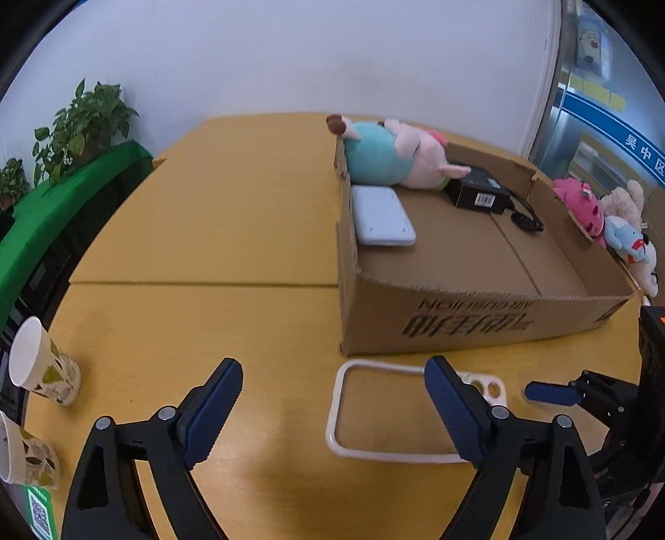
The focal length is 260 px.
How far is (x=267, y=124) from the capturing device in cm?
61.7

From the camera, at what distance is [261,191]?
1.158 ft

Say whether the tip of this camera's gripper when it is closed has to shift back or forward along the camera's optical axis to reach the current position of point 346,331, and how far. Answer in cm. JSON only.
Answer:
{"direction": "forward", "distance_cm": 4.1}

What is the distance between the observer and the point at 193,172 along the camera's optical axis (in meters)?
0.400

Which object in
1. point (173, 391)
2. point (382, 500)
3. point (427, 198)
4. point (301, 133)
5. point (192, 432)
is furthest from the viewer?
point (301, 133)

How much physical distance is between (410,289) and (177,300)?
217 millimetres

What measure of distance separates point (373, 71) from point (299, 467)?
99.6cm

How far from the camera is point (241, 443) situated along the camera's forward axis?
148 millimetres

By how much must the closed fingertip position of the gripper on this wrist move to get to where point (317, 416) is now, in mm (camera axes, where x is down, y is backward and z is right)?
(57, -36, -11)

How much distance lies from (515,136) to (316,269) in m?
1.166

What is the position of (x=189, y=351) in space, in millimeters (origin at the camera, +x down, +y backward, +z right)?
(54, -188, -121)

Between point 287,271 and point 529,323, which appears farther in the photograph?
point 287,271

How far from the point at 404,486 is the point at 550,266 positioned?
0.380 m

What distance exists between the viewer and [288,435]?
156mm

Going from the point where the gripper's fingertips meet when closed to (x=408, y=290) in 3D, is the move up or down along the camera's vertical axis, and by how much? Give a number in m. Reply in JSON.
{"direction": "up", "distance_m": 0.034}

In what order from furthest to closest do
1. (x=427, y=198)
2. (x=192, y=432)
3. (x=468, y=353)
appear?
(x=427, y=198), (x=468, y=353), (x=192, y=432)

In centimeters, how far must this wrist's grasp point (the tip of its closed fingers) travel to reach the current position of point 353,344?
5.1

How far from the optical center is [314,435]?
158 mm

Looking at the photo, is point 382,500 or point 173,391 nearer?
point 382,500

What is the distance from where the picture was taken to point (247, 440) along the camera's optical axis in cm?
15.0

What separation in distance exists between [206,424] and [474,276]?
0.282 metres

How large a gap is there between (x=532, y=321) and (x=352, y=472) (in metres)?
0.186

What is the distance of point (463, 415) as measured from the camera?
0.233 ft

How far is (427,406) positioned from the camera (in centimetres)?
17.4

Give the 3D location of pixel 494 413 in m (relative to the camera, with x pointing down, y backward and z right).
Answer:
(0.042, -0.065, 0.054)

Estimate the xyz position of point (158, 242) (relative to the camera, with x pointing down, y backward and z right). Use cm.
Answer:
(-5.9, -27.3, -22.5)

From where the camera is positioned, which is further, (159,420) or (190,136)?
(190,136)
